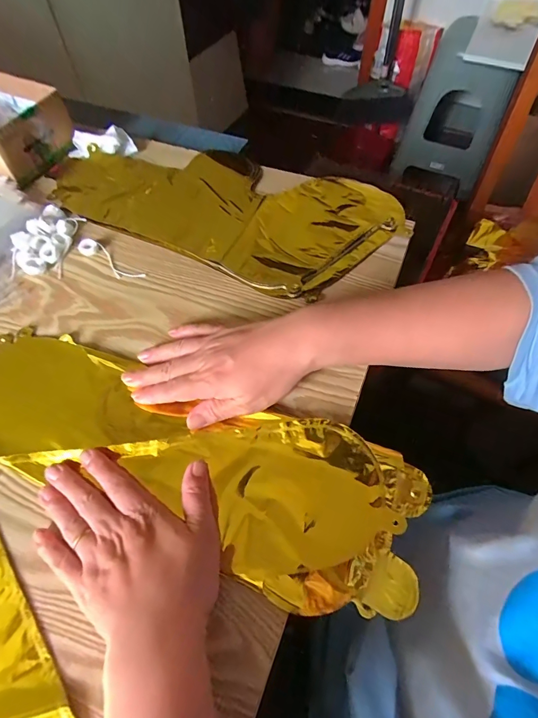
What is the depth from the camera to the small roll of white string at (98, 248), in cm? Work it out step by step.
Opposite edges: (82, 239), (142, 278)
True size parallel to the image plane ≈ 8.0 cm
Size in the image = √((142 − 82)² + (278 − 239)²) = 72 px
Focal length ≈ 380 px
Depth = focal length × true size / size in the image = 380 × 8.0 / 72 = 42.2 cm
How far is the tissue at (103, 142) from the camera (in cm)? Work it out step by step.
Opposite edges: (69, 153), (138, 150)
True size parallel to the image plane ≈ 9.6 cm
Size in the image = √((138 − 69)² + (153 − 150)²) = 69 px
Depth = focal length × true size / size in the image = 380 × 9.6 / 69 = 52.9 cm
